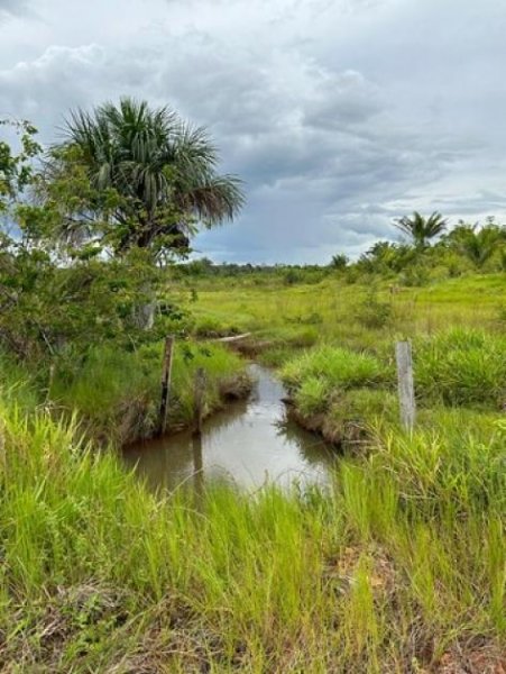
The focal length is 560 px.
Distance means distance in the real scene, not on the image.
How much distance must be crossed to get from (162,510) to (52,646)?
0.88 m

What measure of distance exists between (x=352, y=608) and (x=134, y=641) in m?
0.88

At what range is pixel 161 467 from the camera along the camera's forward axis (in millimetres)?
6820

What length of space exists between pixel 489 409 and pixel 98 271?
508cm

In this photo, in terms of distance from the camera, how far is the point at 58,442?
3.37 m

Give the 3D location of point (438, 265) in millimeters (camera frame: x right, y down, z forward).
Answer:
(9201, -3541, 27844)

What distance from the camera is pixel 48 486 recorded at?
2.97 m

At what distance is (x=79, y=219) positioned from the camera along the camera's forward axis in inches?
352

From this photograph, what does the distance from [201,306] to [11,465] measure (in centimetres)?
2030

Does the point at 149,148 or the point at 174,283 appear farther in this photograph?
the point at 149,148

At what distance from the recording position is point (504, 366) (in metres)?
7.41

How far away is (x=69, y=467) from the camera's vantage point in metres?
3.22

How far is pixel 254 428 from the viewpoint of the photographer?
8.53 metres

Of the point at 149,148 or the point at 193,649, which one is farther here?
the point at 149,148

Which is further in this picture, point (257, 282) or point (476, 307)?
point (257, 282)

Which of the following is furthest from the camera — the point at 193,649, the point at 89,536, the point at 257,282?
the point at 257,282

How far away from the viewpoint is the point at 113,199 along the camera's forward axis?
290 inches

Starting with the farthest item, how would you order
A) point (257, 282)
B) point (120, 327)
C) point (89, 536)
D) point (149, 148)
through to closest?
point (257, 282) → point (149, 148) → point (120, 327) → point (89, 536)

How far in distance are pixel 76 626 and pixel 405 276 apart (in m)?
25.3

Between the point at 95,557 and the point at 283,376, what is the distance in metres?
7.60

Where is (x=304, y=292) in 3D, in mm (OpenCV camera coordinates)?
(2392, -2054, 25969)

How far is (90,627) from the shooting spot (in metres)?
2.22

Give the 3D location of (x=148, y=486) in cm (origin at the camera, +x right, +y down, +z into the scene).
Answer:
(-114, 164, 614)
